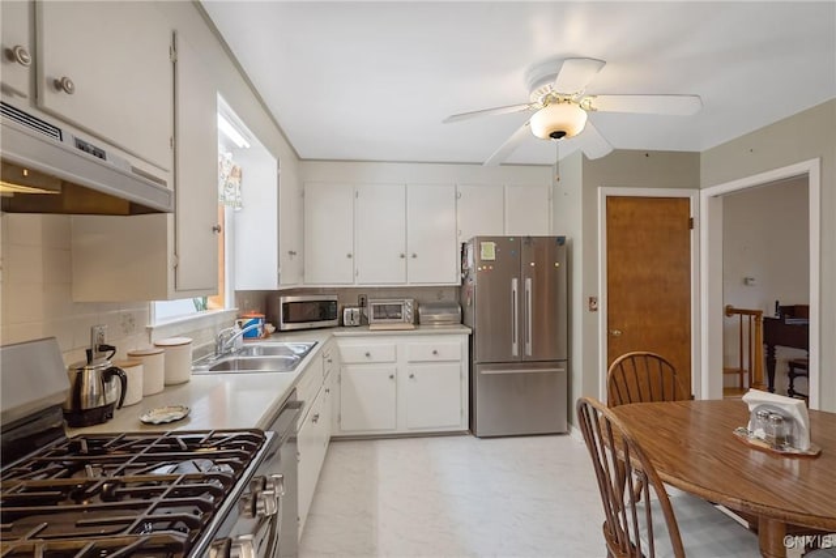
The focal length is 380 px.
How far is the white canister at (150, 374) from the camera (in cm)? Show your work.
Edge pixels: (146, 348), (146, 396)
Physical span ≈ 18.1 cm
Span in pixels = 396 - 348 = 48 px
Distance = focal length · physical span / span in pixels = 380 · 18.1 / 48 = 143.3 cm
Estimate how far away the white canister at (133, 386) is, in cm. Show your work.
Edge pixels: (128, 359), (135, 404)
Physical span ≈ 15.8 cm
Span in pixels = √((135 - 128)² + (404 - 359)²) = 46 px
Distance = focal length · physical span / span in pixels = 380 · 15.8 / 46 = 130.5 cm
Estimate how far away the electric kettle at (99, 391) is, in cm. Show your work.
Edge pixels: (101, 345), (101, 423)
Physical span ≈ 23.4 cm
Span in pixels = 423 - 345 = 78 px
Distance = focal length · physical span / span in pixels = 380 · 23.4 / 78 = 114.0 cm
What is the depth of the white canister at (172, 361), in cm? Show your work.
Edge pixels: (172, 337), (172, 385)
Physical span ≈ 20.1 cm
Span in pixels = 385 - 337 = 48 px
Distance = focal length · physical span / span in pixels = 380 · 20.1 / 48 = 159.1 cm
